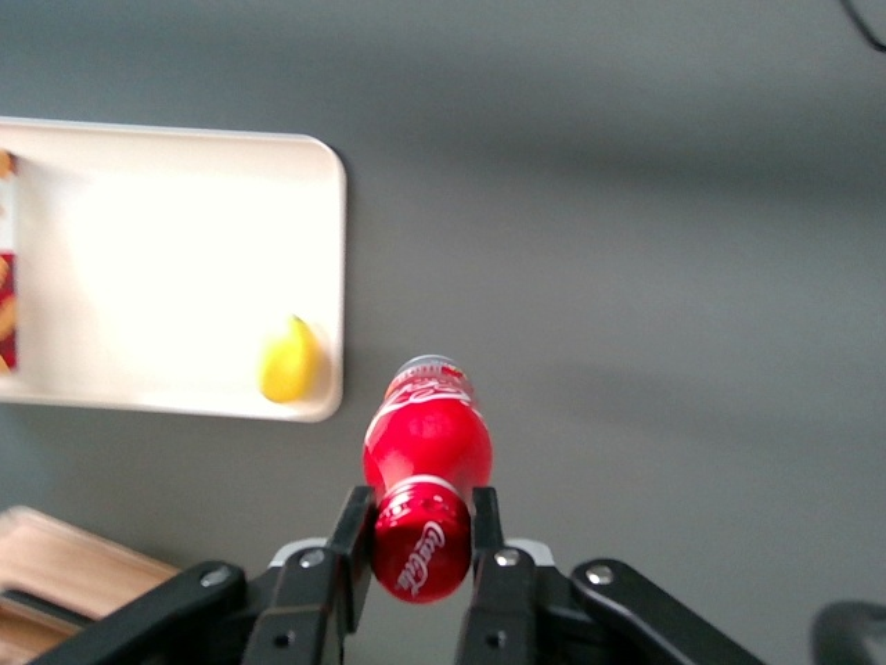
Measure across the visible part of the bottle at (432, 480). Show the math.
Actual span ≈ 4.0 cm
Edges: (366, 480), (489, 480)
Span in pixels = 489 − 366 = 123 px
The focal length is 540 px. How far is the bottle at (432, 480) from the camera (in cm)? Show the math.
Distance = focal length × actual span / span in pixels = 540 × 4.0 / 123 = 17.6 cm
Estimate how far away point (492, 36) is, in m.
0.464
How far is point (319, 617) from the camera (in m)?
0.089
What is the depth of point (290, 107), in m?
0.475
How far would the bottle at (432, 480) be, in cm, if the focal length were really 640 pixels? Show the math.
Distance = focal length × actual span / span in pixels = 640 × 4.0 / 123 = 20.8 cm
